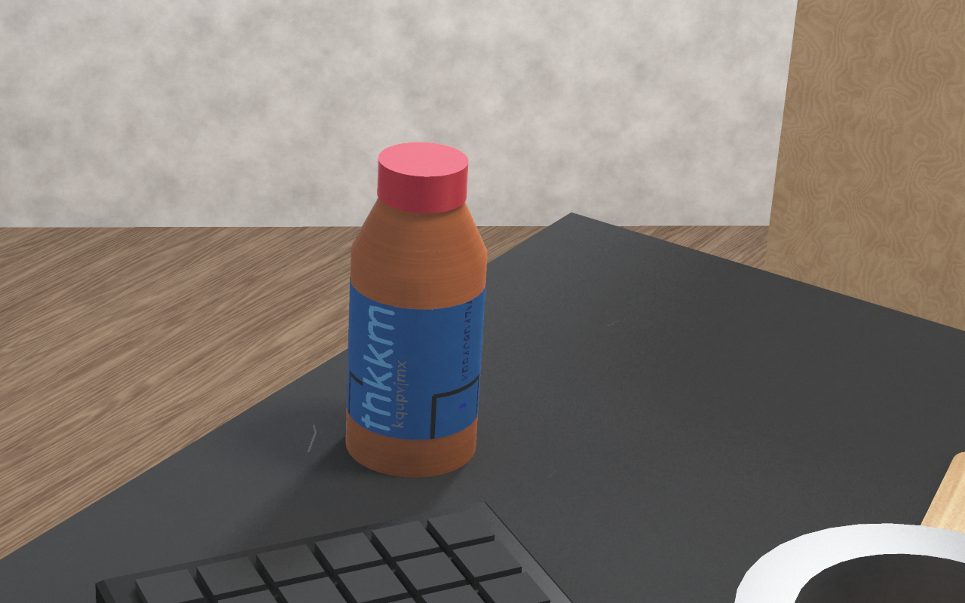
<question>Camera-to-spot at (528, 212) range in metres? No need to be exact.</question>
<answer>3.08 m</answer>
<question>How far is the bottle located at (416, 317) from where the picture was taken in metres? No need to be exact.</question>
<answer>0.68 m</answer>
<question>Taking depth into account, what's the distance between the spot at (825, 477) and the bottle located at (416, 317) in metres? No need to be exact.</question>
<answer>0.16 m</answer>
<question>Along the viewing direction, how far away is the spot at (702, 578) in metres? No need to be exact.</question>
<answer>0.66 m</answer>
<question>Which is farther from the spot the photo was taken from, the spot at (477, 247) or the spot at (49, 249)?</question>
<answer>The spot at (49, 249)</answer>
